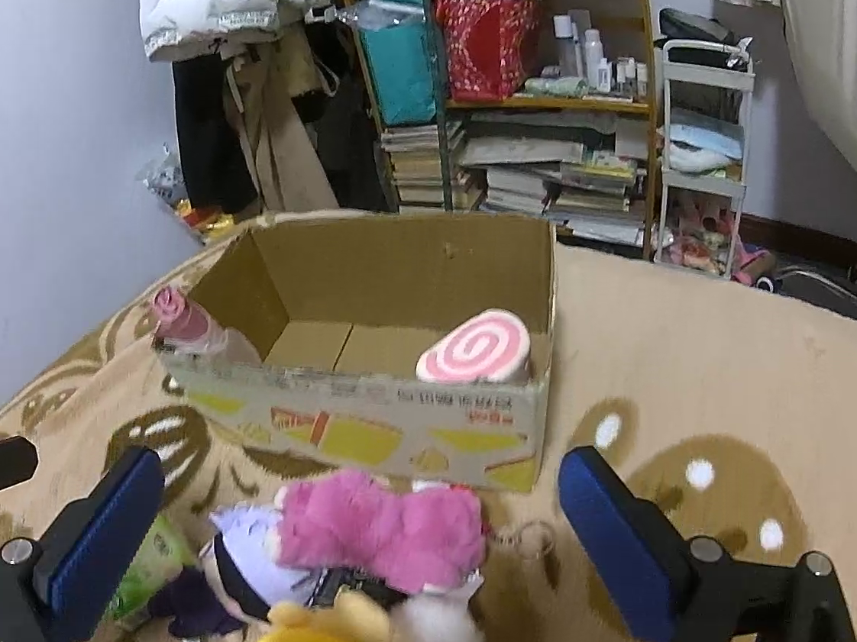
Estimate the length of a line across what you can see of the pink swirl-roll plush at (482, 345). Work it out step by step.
Real span ≈ 6.4 cm
Edges: (430, 347), (530, 345)
Span in the image = √((530 − 430)² + (347 − 345)²) = 100 px
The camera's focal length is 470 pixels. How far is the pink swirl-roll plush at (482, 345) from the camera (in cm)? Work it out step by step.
Depth = focal length × real span ÷ span in the image = 470 × 6.4 ÷ 100 = 30.1 cm
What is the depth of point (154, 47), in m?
0.78
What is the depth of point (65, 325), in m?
1.16
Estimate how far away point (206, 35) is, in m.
0.79
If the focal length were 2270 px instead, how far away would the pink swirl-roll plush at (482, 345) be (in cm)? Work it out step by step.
Depth = focal length × real span ÷ span in the image = 2270 × 6.4 ÷ 100 = 145.3 cm
